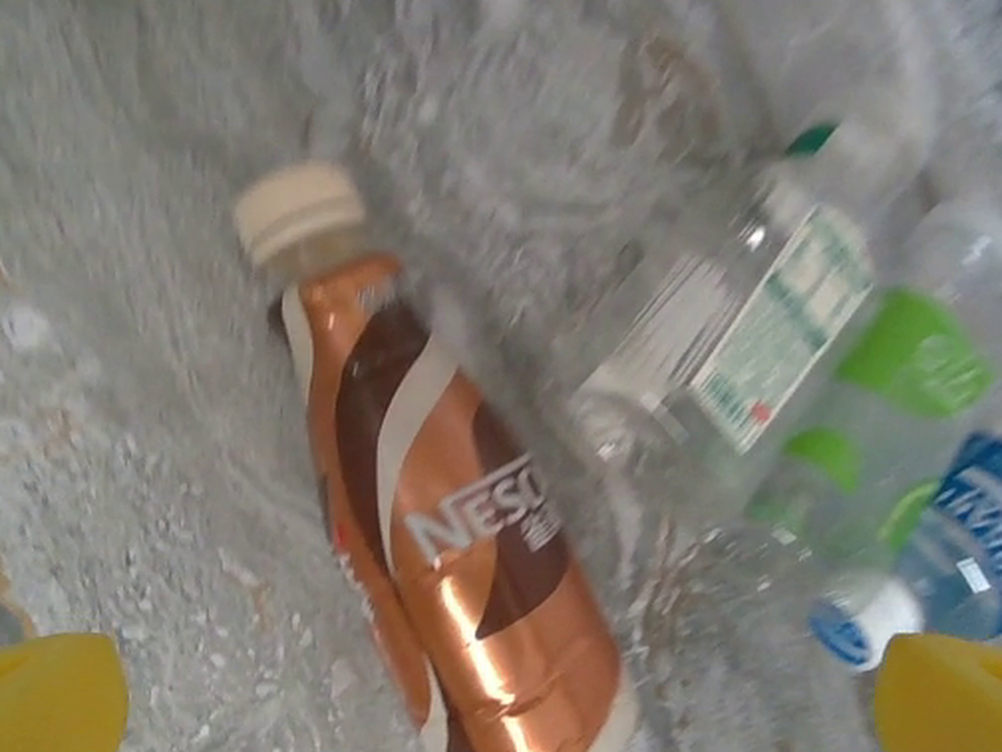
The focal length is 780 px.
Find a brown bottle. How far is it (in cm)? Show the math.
Location: (458, 583)
Edge pixels: (326, 526), (516, 440)
Size in pixels = sqrt((516 - 326)**2 + (526 - 440)**2) = 209 px
True size ~ 5.1 cm
Distance from the camera = focal length * true size / size in pixels = 780 * 5.1 / 209 = 19.0 cm
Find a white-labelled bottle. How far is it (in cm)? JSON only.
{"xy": [740, 335], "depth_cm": 20.6}
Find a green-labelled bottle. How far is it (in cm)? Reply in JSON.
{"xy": [883, 375], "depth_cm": 23.5}
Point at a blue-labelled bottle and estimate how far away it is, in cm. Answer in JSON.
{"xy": [991, 532], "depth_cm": 24.7}
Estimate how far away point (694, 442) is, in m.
0.20
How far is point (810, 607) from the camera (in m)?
0.26
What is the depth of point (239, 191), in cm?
21.5
